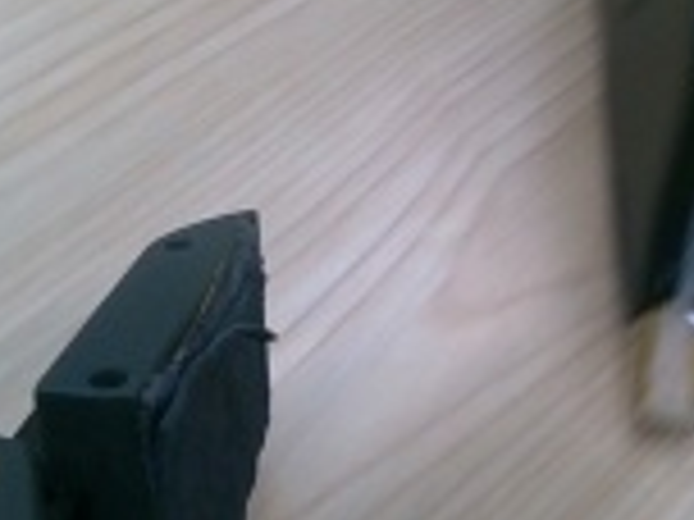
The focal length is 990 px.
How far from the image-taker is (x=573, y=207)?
0.138 m

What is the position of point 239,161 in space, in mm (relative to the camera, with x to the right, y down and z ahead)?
(-14, -13, 137)

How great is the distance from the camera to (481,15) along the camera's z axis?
15.4cm

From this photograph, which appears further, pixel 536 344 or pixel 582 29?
pixel 582 29

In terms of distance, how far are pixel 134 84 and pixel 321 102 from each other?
26 mm

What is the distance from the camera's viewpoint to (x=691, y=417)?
0.124m

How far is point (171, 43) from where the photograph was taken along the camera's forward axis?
0.478 ft

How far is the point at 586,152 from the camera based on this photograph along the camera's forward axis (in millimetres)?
143

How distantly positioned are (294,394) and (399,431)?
1.3 centimetres

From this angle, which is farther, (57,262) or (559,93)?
(559,93)

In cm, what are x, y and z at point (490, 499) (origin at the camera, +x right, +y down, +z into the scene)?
(1.7, 2.9, 11.7)

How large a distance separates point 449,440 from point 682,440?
0.030 m

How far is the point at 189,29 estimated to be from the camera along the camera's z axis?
0.147 meters

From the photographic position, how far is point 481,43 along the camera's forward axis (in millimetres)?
152

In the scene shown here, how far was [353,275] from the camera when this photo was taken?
5.11 inches

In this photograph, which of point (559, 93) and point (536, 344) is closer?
point (536, 344)

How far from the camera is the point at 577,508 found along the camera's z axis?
117 millimetres

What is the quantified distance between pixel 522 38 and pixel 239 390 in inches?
3.57

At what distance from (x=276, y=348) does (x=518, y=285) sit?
3.3cm

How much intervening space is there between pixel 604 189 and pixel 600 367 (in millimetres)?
28

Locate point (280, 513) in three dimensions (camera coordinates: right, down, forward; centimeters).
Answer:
(-0.7, 2.9, 11.4)
